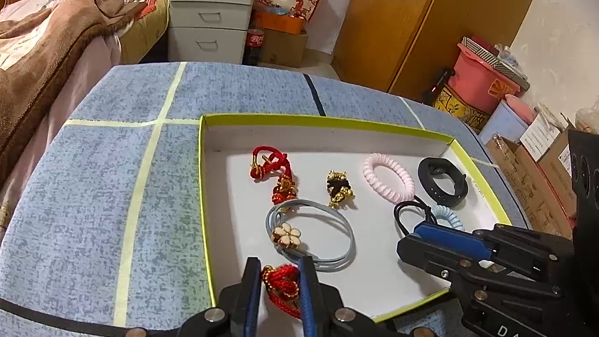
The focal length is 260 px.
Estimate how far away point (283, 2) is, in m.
1.164
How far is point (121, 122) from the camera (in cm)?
19.4
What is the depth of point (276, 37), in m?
1.290
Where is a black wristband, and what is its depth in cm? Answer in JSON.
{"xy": [430, 167], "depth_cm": 23.2}
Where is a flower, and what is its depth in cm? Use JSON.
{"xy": [285, 235], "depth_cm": 14.4}
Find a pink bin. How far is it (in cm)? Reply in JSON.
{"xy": [477, 83], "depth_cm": 72.7}
